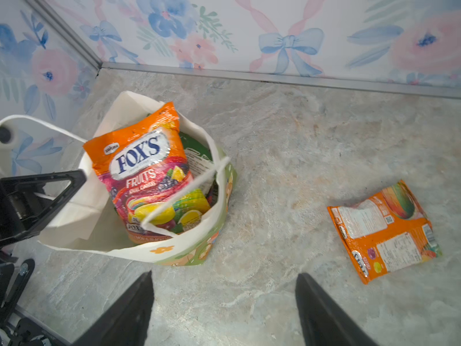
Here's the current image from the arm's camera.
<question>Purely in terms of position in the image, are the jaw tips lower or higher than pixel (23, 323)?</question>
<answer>higher</answer>
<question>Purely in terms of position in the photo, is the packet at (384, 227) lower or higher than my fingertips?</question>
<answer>higher</answer>
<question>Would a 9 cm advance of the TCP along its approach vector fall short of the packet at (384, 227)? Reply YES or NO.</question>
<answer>YES</answer>
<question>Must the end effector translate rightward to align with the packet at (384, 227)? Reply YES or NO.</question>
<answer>YES</answer>
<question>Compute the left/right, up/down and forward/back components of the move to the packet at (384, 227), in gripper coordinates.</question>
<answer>right 28.3 cm, down 14.5 cm and forward 19.7 cm</answer>
